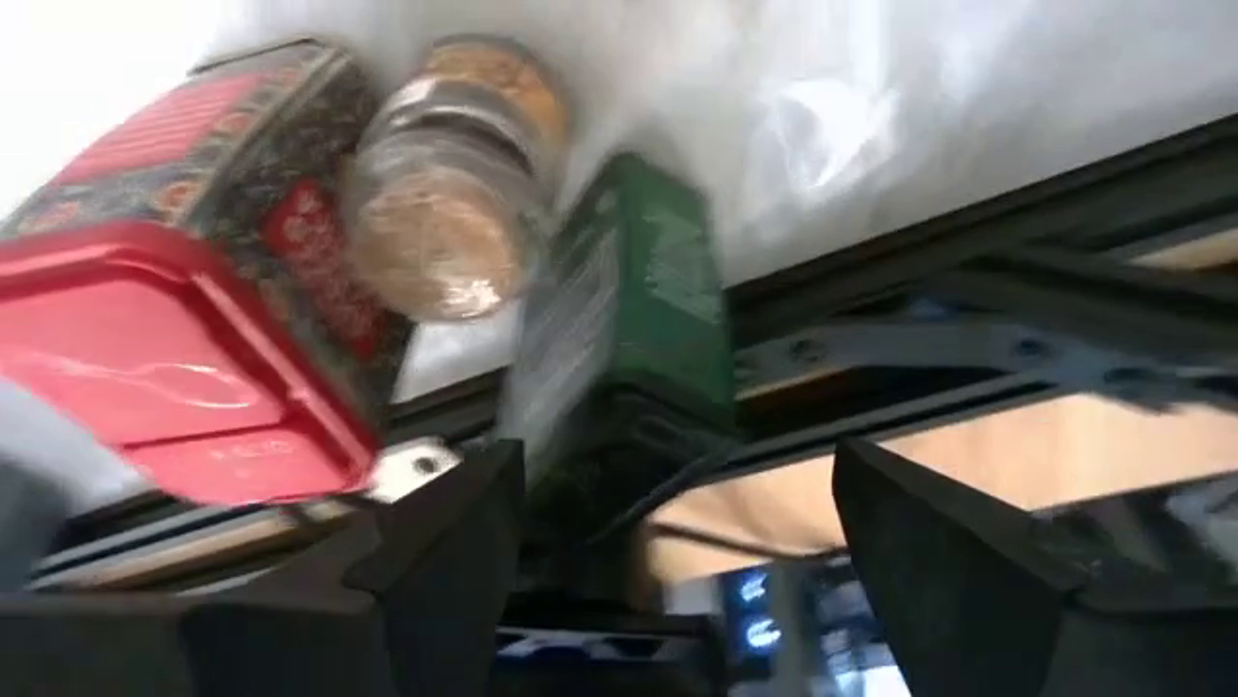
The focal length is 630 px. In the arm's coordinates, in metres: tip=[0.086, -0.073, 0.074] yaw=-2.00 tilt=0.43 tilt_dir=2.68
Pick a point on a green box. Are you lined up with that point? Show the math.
Green box: at (639, 289)
Spot straight below the gripper: (667, 217)
Offset right in the picture: about -0.007 m
Offset up in the picture: about 0.015 m (measured in the arm's xy plane; from this camera angle, the point appears below the landing spot)
Picture right, in the arm's axes = (cos(yaw), sin(yaw)) = (cos(-2.00), sin(-2.00)) = (-0.416, -0.909)
Picture up, in the arm's axes = (-sin(yaw), cos(yaw)) = (0.909, -0.416)
Move = offset right * picture right + offset up * picture up = -0.007 * (-0.416, -0.909) + 0.015 * (0.909, -0.416) = (0.017, 0.000) m
Goal = tip + move = (0.086, -0.073) + (0.017, 0.000) = (0.103, -0.073) m
Length of the move = sqrt(0.017^2 + 0.000^2) = 0.017 m
Lined up (within 0.02 m)? 0.017 < 0.02, so yes
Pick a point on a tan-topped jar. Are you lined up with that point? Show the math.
Tan-topped jar: at (455, 194)
Spot straight below the gripper: (667, 217)
Offset right in the picture: about -0.038 m
Offset up in the picture: about 0.037 m
Picture right, in the arm's axes = (cos(yaw), sin(yaw)) = (cos(-2.00), sin(-2.00)) = (-0.416, -0.909)
Picture up, in the arm's axes = (-sin(yaw), cos(yaw)) = (0.909, -0.416)
Move = offset right * picture right + offset up * picture up = -0.038 * (-0.416, -0.909) + 0.037 * (0.909, -0.416) = (0.049, 0.019) m
Goal = tip + move = (0.086, -0.073) + (0.049, 0.019) = (0.135, -0.054) m
Length of the move = sqrt(0.049^2 + 0.019^2) = 0.053 m
Lined up (within 0.02 m)? 0.053 >= 0.02, so no
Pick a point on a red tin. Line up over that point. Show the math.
Red tin: at (213, 289)
Spot straight below the gripper: (667, 217)
Offset right in the picture: about -0.070 m
Offset up in the picture: about 0.034 m (measured in the arm's xy plane; from this camera angle, the point appears below the landing spot)
Picture right, in the arm's axes = (cos(yaw), sin(yaw)) = (cos(-2.00), sin(-2.00)) = (-0.416, -0.909)
Picture up, in the arm's axes = (-sin(yaw), cos(yaw)) = (0.909, -0.416)
Move = offset right * picture right + offset up * picture up = -0.070 * (-0.416, -0.909) + 0.034 * (0.909, -0.416) = (0.060, 0.049) m
Goal = tip + move = (0.086, -0.073) + (0.060, 0.049) = (0.146, -0.024) m
Length of the move = sqrt(0.060^2 + 0.049^2) = 0.077 m
Lined up to begin with (within 0.02 m)? 0.077 >= 0.02, so no
